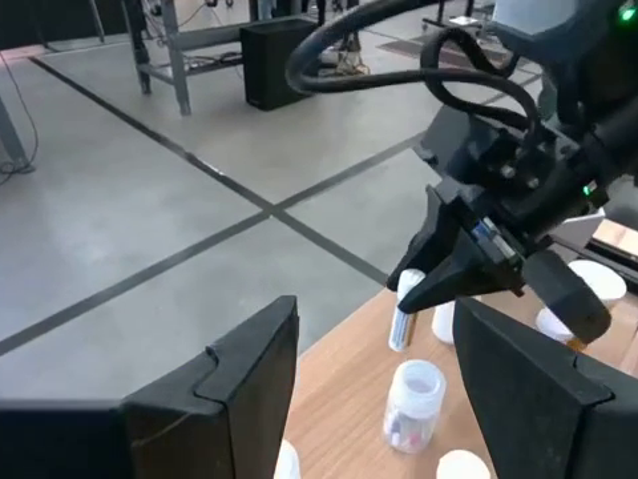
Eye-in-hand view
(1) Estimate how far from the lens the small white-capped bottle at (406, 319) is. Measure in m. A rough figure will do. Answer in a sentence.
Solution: The small white-capped bottle at (406, 319) appears at a camera distance of 0.3 metres.
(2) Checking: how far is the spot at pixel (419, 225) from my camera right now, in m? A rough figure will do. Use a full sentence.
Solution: The distance between the camera and the spot at pixel (419, 225) comes out to 2.2 metres.
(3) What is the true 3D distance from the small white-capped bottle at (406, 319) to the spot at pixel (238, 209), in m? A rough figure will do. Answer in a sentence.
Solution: The distance from the small white-capped bottle at (406, 319) to the spot at pixel (238, 209) is 2.0 metres.
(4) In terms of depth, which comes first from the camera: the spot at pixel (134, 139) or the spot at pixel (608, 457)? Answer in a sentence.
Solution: Weighing the spot at pixel (134, 139) against the spot at pixel (608, 457) for camera distance, the nearer is the spot at pixel (608, 457).
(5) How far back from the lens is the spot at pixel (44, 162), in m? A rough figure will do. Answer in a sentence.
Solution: The spot at pixel (44, 162) has a depth from the camera of 2.6 metres.
